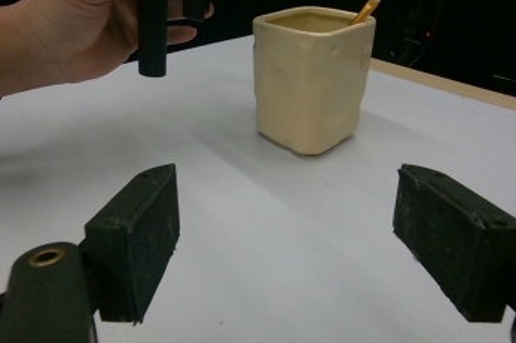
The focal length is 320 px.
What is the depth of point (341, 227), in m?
0.22
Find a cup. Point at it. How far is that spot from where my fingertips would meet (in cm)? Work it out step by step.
Where the fingertips would meet: pixel (285, 183), depth ≈ 11.2 cm
Cup: pixel (311, 49), depth ≈ 23.0 cm
Ahead = object depth - fingertip depth = 23.0 - 11.2 = 11.8 cm
Right of the fingertips ≈ 2.8 cm
Down from the fingertips ≈ -8.8 cm
Straight-line distance = sqrt(ahead^2 + right^2 + down^2) = sqrt(11.8^2 + 2.8^2 + (-8.8)^2) = 15.0 cm
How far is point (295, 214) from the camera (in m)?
0.23
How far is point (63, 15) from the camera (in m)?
0.22
